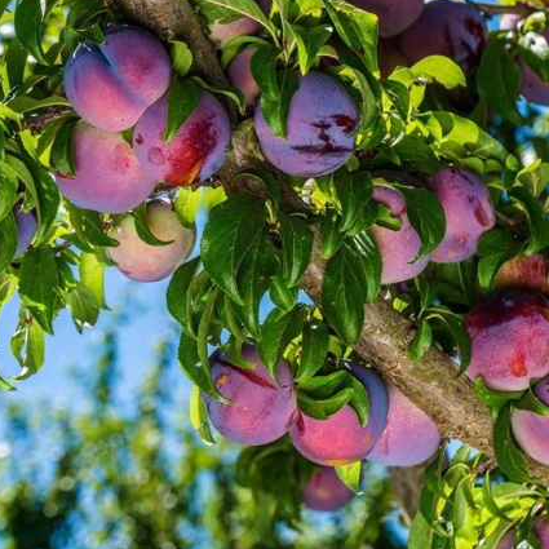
**Question:** Planning a pinch grasp on the serrated leaf near (39,284): how wide is it?
**Answer:** 2 centimeters.

**Question:** how long is the plum cluster near (136,146)
**Answer:** 13 centimeters.

**Question:** For a two-finger grasp, how wide is the dark purple plum near (116,78)?
**Answer:** 5 centimeters.

**Question:** What's the depth of the green leaf near (231,238) in this frame?
**Answer:** 86 centimeters.

**Question:** will need to grip the plum cluster near (136,146), how wide is it
**Answer:** 9 centimeters.

**Question:** What depth would a depth sensor at the camera report for the dark purple plum near (116,78)?
**Answer:** 84 centimeters.

